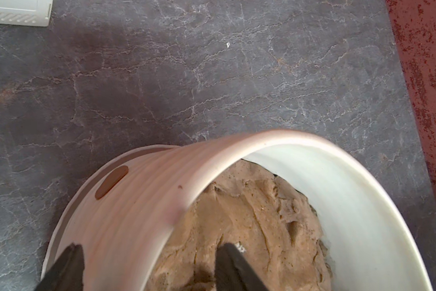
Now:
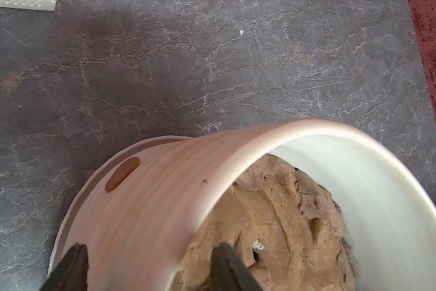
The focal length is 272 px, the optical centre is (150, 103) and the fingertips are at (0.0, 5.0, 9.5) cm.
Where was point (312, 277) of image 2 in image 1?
[290, 277]
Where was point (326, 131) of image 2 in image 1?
[293, 141]
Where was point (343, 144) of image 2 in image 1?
[312, 152]
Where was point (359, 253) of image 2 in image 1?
[335, 254]
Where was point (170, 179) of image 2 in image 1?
[151, 186]
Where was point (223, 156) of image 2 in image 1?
[198, 164]
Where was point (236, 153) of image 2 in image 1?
[209, 161]
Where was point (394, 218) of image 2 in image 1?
[363, 221]
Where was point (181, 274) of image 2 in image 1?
[166, 275]
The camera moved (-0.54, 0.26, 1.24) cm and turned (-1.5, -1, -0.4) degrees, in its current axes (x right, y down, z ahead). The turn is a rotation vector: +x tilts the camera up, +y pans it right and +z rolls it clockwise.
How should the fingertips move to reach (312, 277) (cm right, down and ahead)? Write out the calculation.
Same point in image 1: (290, 277)
Lens distortion: small
Without the rotation = (290, 277) rotated by (1.5, 1, 0.4) degrees = (293, 270)
Disparity in x = 293 - 312 = -19 px
Pixels from centre = 293 - 150 = 143 px
Depth = (focal length × move right - pixels from centre × move ahead) / disparity = (272 × (-0.54) - 143 × 1.24) / (-19) = (-146.88 - 177.32) / (-19) = -324.2 / (-19) = 17.1 cm
Right of the camera ≈ 10.2 cm
Down from the camera ≈ 10.2 cm
Offset = (right, down, depth) - fingertips = (10.2, 10.2, 17.1) - (0.0, 5.0, 9.5) = (10.2, 5.2, 7.6) cm
Would closing now pinch that exact spot? no
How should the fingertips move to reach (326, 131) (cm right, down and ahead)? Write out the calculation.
Same point in image 1: (293, 141)
Lens distortion: small
Without the rotation = (293, 141) rotated by (1.5, 1, 0.4) degrees = (298, 135)
Disparity in x = 298 - 326 = -28 px
Pixels from centre = 298 - 150 = 148 px
Depth = (focal length × move right - pixels from centre × move ahead) / disparity = (272 × (-0.54) - 148 × 1.24) / (-28) = (-146.88 - 183.52) / (-28) = -330.4 / (-28) = 11.8 cm
Right of the camera = (x - centre x) × depth / focal length = (326 - 150) × 11.8 / 272 = 7.6 cm
Down from the camera = (y - centre y) × depth / focal length = (131 - 103) × 11.8 / 272 = 1.2 cm
Offset = (right, down, depth) - fingertips = (7.6, 1.2, 11.8) - (0.0, 5.0, 9.5) = (7.6, -3.8, 2.3) cm
Would closing now pinch that exact spot? no
